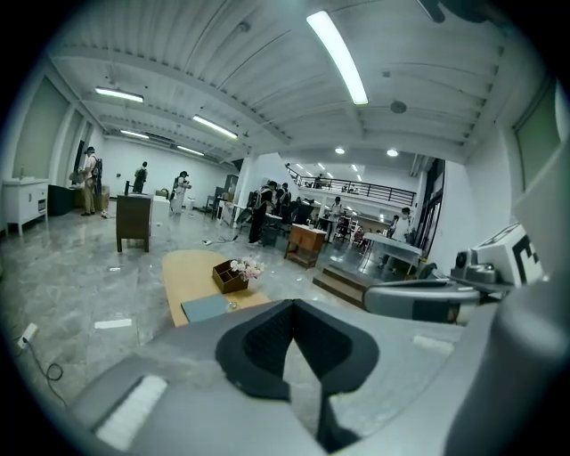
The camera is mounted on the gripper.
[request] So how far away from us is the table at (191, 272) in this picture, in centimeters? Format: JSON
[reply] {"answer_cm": 73.1}
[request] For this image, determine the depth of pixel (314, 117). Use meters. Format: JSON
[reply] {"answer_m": 1.949}
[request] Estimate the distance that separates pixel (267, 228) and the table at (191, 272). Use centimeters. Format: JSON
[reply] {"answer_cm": 246.4}
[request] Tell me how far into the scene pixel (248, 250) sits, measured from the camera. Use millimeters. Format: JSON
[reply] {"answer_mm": 2525}
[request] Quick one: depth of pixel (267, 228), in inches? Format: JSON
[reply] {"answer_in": 124.8}
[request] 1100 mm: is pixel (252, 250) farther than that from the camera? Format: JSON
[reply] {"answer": true}
